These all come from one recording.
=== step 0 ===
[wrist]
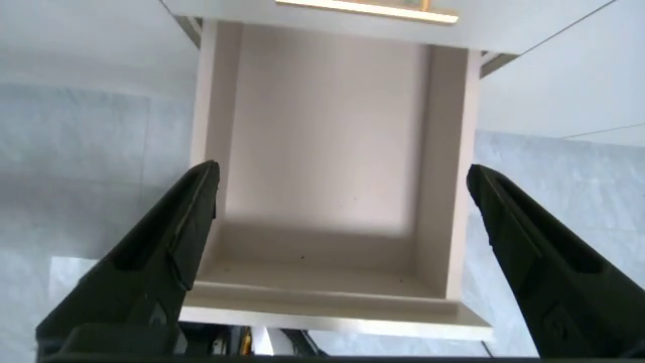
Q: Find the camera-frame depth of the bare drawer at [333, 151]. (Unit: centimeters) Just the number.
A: 54.3
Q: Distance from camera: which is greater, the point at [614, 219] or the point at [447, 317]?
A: point at [614, 219]
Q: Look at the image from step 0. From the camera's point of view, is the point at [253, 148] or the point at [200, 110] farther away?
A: point at [253, 148]
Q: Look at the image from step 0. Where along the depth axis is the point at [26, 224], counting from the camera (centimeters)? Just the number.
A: 88.5
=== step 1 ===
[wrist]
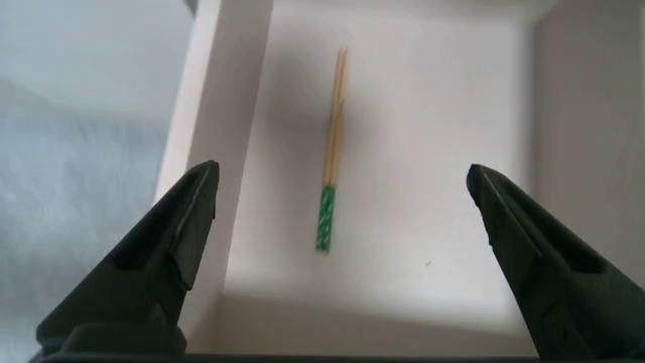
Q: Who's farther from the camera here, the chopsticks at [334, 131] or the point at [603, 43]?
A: chopsticks at [334, 131]
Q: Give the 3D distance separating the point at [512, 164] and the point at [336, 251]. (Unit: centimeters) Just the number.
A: 21.6
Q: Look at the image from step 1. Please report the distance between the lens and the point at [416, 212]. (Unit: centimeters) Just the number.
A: 36.2
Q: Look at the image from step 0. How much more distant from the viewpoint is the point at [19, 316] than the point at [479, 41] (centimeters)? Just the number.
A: 55.3
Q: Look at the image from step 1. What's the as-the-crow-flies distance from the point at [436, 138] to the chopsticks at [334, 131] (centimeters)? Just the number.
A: 11.4
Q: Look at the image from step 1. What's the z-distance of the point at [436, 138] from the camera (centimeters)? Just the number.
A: 37.1
